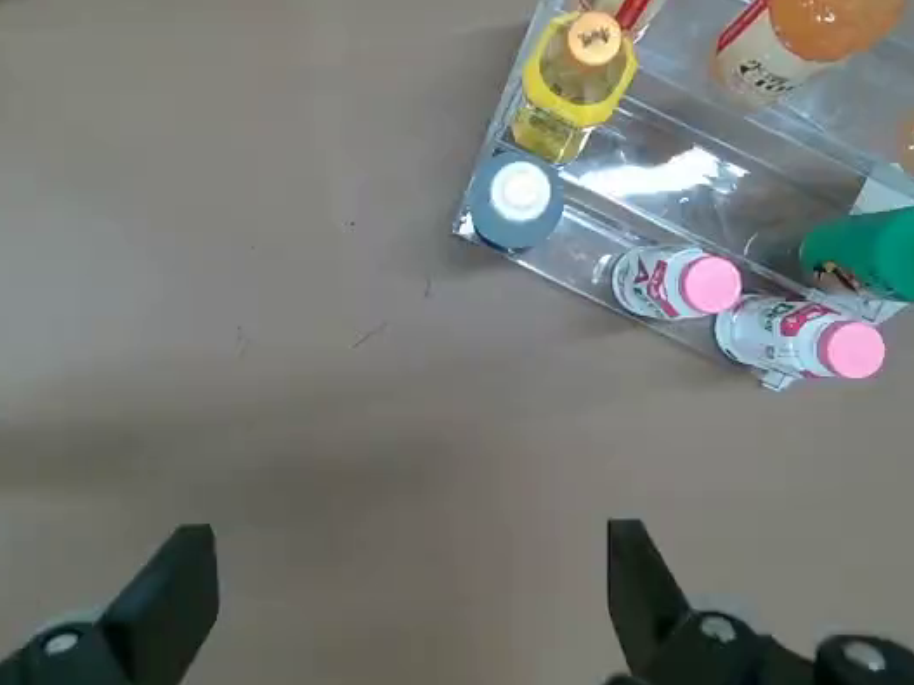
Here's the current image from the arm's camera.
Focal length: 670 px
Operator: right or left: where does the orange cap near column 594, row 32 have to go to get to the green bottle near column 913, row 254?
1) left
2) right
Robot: 2) right
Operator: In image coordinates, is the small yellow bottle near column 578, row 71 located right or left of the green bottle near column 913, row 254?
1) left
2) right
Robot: 1) left
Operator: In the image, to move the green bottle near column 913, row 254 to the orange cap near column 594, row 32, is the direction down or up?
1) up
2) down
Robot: 1) up
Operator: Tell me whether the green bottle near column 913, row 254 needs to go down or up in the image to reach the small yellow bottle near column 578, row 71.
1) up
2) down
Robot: 1) up
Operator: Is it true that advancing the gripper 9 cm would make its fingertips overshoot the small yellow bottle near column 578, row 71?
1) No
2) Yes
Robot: 1) No
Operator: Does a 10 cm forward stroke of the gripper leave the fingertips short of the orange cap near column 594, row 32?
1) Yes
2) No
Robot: 1) Yes
